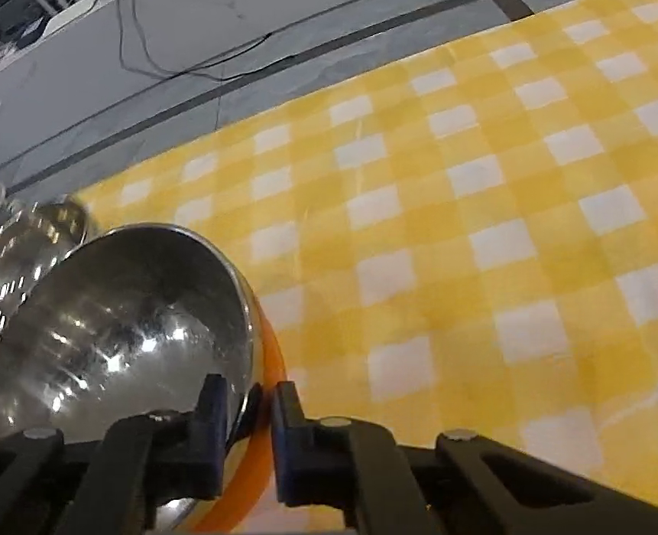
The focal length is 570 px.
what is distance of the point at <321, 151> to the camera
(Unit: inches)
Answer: 15.0 in from the camera.
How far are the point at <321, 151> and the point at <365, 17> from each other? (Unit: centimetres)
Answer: It comes to 109.2 cm.
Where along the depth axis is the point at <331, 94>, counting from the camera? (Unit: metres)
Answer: Roughly 0.425 m from the viewpoint.
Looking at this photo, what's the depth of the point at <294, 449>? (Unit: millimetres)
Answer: Approximately 94 mm.
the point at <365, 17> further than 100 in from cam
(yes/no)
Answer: No
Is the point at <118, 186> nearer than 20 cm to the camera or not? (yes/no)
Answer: No
